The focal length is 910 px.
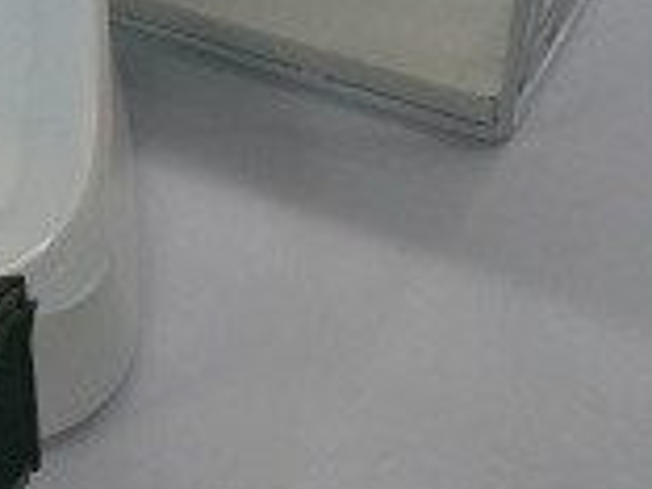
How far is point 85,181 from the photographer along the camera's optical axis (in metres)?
0.164

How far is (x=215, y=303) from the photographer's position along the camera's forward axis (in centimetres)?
22.8

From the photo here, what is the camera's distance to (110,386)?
0.206m

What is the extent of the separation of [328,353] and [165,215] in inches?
2.47

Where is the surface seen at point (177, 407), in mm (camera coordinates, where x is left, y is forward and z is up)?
(35, 210, -38)

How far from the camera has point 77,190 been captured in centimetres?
16.2

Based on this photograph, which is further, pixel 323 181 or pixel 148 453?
pixel 323 181

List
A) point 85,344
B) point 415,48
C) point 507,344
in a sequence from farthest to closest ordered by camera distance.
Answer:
point 415,48, point 507,344, point 85,344

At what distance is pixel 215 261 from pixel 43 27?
0.241ft

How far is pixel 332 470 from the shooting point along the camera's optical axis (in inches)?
7.82

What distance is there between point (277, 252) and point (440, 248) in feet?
0.138

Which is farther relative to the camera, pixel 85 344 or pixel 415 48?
pixel 415 48

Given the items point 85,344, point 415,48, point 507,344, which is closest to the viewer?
point 85,344

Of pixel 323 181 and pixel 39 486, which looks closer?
pixel 39 486

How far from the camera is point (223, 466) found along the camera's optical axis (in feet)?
0.657

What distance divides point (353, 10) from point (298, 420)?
0.129 meters

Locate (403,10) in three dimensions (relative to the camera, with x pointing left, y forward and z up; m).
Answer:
(-0.022, 0.272, 0.069)

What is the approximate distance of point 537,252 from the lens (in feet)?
0.768

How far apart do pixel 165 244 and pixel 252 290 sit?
2.9 centimetres

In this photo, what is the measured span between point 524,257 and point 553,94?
6.1 cm

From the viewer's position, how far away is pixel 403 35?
0.265 m

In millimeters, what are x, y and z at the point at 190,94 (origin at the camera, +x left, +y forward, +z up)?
(42, 277, 46)

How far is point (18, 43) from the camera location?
0.626 feet
